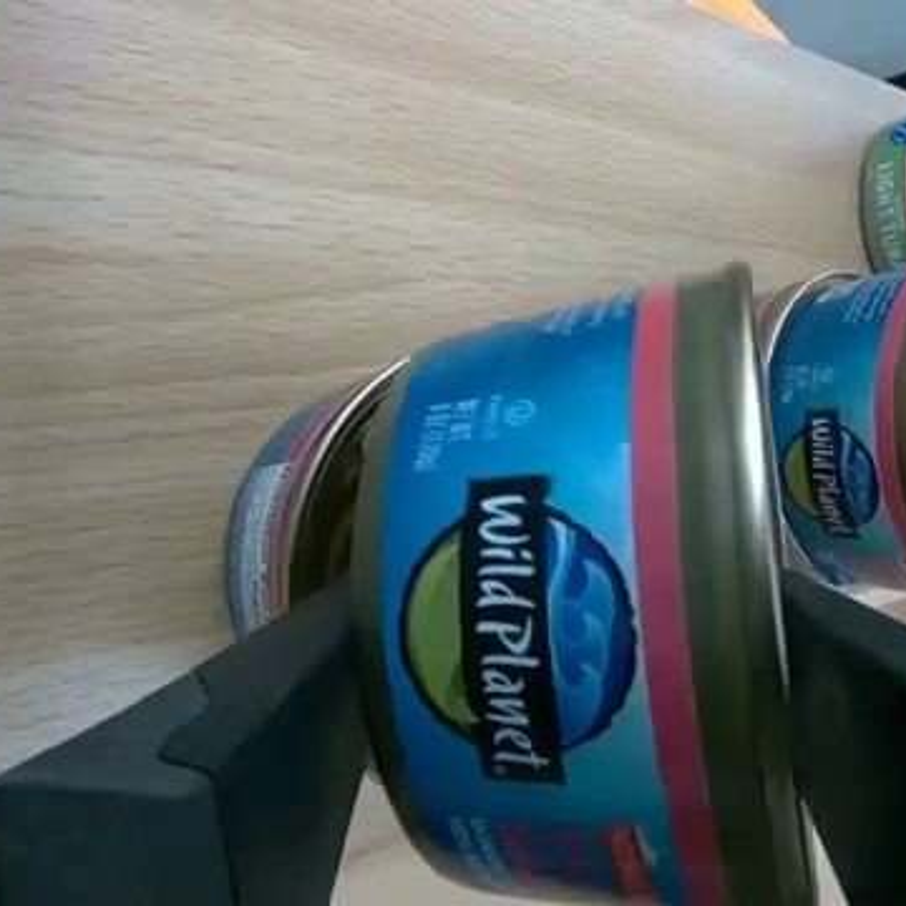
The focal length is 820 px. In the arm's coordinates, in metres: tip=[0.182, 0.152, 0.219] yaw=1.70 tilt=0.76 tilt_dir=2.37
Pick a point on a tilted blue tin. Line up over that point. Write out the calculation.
Tilted blue tin: pixel (564, 592)
Spot straight below the gripper: (318, 578)
Error right in the image ≈ -0.022 m (as if seen from straight overhead; perspective puts the point's pixel right of the landing spot)
Error up in the image ≈ 0.004 m
Image right, in the arm's axes = (cos(yaw), sin(yaw)) = (cos(1.70), sin(1.70)) = (-0.129, 0.992)
Image up, in the arm's axes = (-sin(yaw), cos(yaw)) = (-0.992, -0.129)
Move = error right × image right + error up × image up = -0.022 × (-0.129, 0.992) + 0.004 × (-0.992, -0.129) = (-0.001, -0.022) m
Target = tip + move = (0.182, 0.152) + (-0.001, -0.022) = (0.181, 0.130) m
Distance to move = √((-0.001)² + (-0.022)²) = 0.022 m
Already lined up (within 0.02 m)? 0.022 ≥ 0.02, so no
